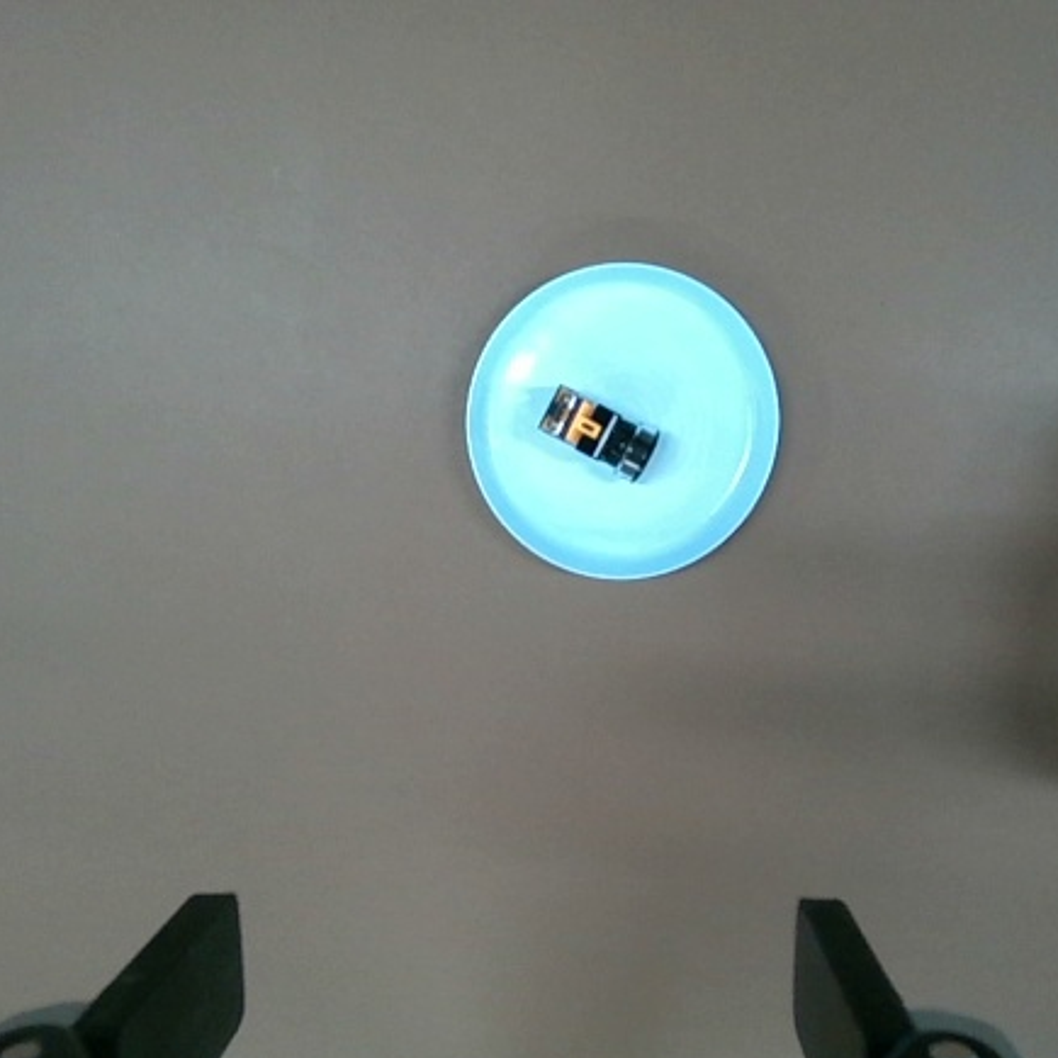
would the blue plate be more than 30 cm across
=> no
